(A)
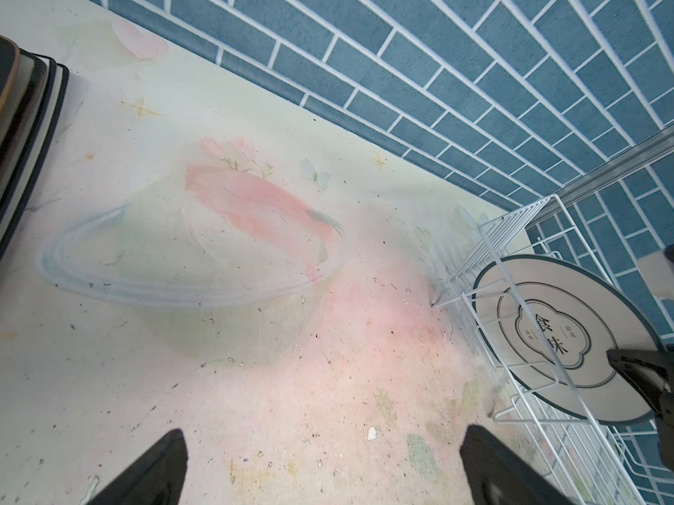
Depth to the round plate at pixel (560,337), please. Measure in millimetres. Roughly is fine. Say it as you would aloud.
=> Two hundred eighty-seven millimetres
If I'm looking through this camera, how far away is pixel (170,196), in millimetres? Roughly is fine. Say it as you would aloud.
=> Two hundred fifty-six millimetres
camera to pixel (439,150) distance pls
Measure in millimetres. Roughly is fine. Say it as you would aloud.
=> Five hundred sixty-three millimetres
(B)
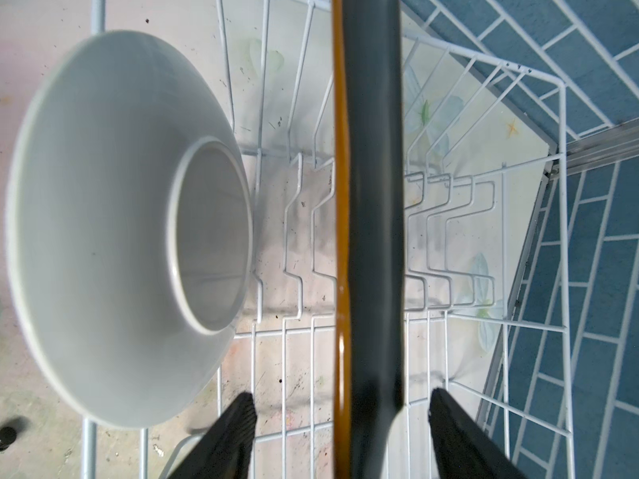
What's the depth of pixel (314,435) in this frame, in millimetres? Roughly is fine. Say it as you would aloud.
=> Two hundred fifty-eight millimetres
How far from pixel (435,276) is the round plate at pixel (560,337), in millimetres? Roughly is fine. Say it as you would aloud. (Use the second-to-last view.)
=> One hundred sixty-four millimetres
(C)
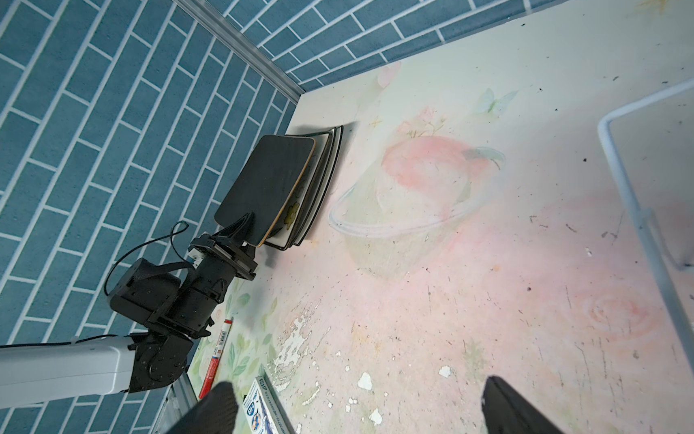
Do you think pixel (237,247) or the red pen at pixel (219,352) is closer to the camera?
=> Pixel (237,247)
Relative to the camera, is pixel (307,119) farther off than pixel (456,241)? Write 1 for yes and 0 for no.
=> 1
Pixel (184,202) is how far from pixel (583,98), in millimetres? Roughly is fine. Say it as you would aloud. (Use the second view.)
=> Four hundred ninety-three millimetres
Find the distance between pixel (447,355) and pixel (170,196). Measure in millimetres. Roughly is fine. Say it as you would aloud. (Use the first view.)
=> Three hundred sixty millimetres
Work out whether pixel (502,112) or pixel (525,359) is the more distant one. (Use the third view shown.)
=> Pixel (502,112)
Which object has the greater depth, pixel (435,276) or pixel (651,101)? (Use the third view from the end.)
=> Pixel (651,101)
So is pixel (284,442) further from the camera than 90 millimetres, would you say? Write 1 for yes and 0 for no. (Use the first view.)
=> 1
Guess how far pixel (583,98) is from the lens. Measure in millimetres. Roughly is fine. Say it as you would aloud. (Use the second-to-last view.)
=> Three hundred forty-three millimetres
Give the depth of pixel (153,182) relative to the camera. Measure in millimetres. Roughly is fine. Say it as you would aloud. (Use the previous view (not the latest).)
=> One hundred thirteen millimetres
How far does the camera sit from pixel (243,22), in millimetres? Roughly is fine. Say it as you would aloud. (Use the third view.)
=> Six hundred thirty-two millimetres
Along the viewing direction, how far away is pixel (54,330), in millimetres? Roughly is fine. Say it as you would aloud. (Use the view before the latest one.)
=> Eighty-three millimetres
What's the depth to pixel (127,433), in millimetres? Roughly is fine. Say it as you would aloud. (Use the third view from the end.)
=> One hundred sixty-eight millimetres
